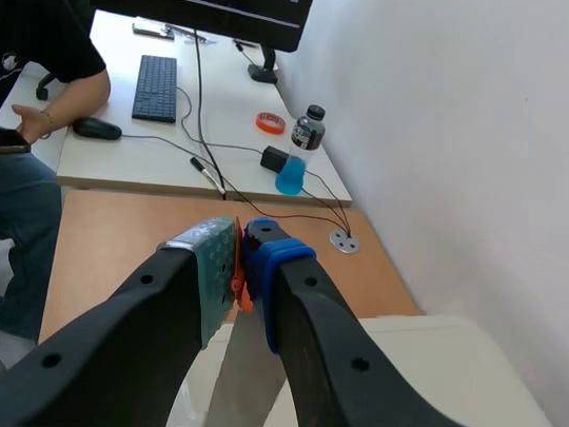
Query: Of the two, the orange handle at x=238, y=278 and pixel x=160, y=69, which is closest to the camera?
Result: orange handle at x=238, y=278
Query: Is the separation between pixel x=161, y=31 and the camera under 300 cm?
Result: yes
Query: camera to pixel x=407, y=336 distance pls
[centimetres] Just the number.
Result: 49.5
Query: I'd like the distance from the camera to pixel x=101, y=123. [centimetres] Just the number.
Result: 95.9
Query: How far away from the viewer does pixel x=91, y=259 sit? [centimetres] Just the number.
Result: 70.7
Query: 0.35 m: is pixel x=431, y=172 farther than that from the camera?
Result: yes
